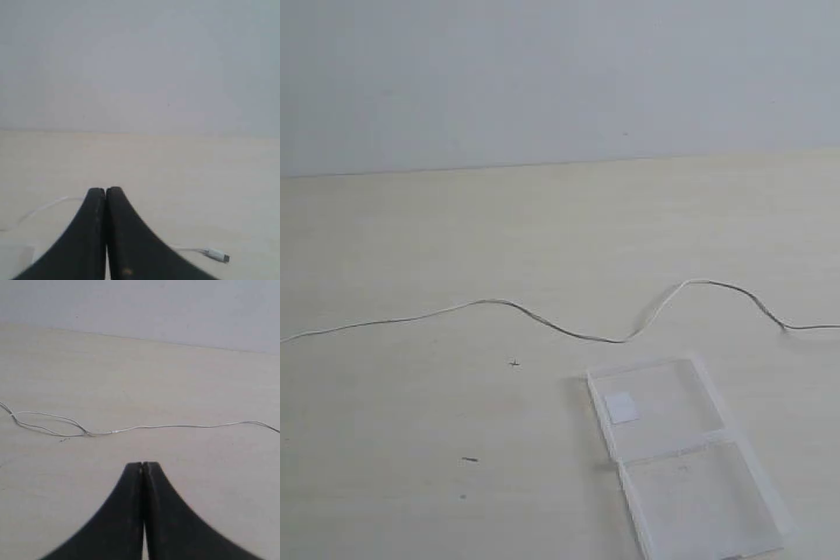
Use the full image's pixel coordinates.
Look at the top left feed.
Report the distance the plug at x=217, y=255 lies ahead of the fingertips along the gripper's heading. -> Close to 200 mm.
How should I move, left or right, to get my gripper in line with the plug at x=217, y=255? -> Right!
